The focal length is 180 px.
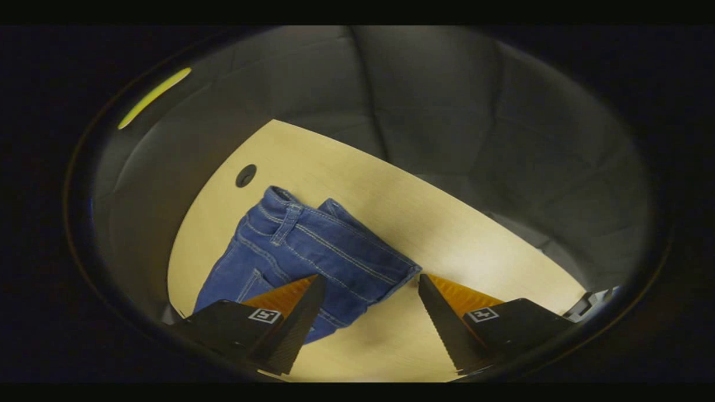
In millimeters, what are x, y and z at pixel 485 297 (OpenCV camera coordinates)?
(90, 71, 76)

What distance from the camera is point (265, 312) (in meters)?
0.065

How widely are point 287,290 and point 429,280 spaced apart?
4.53 inches

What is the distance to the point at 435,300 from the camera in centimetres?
9.5

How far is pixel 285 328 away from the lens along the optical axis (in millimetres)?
58

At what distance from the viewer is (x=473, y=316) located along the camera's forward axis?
0.055 metres

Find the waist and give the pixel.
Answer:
(329, 245)

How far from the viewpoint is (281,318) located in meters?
0.065

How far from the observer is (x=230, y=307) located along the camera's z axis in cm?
5.8

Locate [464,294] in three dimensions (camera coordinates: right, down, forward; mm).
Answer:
(77, 72, 88)

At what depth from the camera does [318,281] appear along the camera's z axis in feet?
0.444

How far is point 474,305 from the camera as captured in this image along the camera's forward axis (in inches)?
2.72
